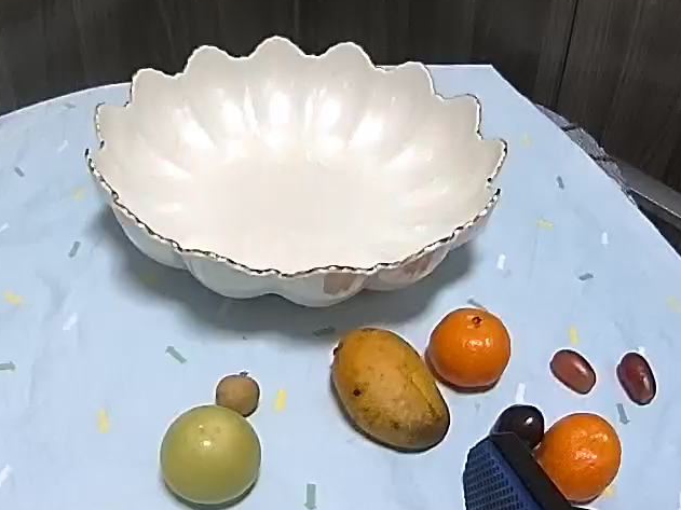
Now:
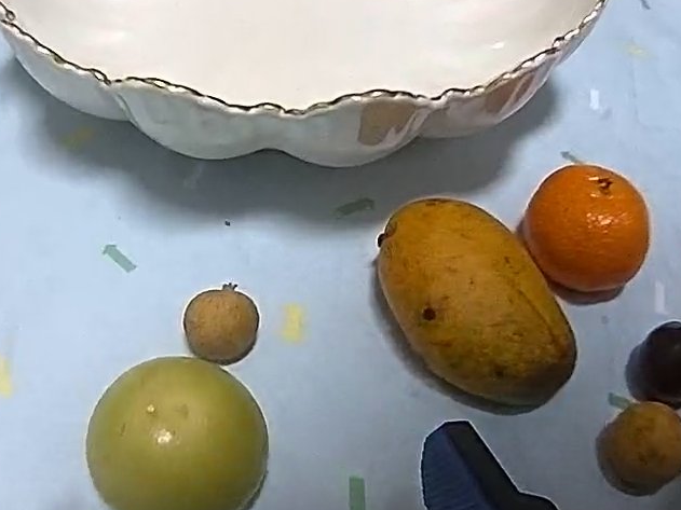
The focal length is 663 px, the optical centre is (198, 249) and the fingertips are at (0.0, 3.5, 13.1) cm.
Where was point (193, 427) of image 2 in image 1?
[223, 438]
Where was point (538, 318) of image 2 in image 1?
[421, 397]
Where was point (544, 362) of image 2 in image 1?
[423, 423]
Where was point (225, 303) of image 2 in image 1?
[240, 383]
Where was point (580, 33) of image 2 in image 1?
[476, 224]
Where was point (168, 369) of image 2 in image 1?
[210, 409]
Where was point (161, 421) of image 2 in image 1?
[206, 434]
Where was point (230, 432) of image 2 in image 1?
[242, 447]
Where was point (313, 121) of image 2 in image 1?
[297, 281]
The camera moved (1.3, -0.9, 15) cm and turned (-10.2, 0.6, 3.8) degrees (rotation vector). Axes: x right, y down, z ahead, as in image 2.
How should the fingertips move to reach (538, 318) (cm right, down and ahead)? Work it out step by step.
Same point in image 1: (421, 397)
Lens distortion: too large to triangulate
Estimated depth ~ 17.4 cm
Right of the camera ~ 9.9 cm
Down from the camera ~ 2.0 cm
Offset = (right, down, depth) - fingertips = (9.9, 2.0, 17.4) - (0.0, 3.5, 13.1) = (9.9, -1.5, 4.3) cm
If I closed now, would that point be between the fingertips? no
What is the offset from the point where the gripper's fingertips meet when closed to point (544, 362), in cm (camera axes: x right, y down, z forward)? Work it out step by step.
Same point in image 1: (423, 423)
Lens distortion: too large to triangulate
Estimated depth ~ 17.0 cm
Right of the camera ~ 9.9 cm
Down from the camera ~ 3.3 cm
Offset = (right, down, depth) - fingertips = (9.9, 3.3, 17.0) - (0.0, 3.5, 13.1) = (9.9, -0.2, 3.9) cm
If I closed now, would that point be between the fingertips? no
